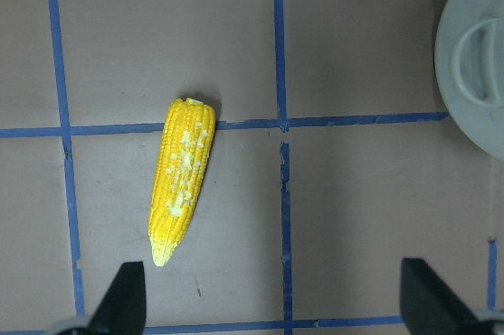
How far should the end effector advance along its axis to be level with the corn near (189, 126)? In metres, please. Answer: 0.258 metres
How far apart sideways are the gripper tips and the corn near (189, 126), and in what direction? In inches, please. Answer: 2.4 inches left
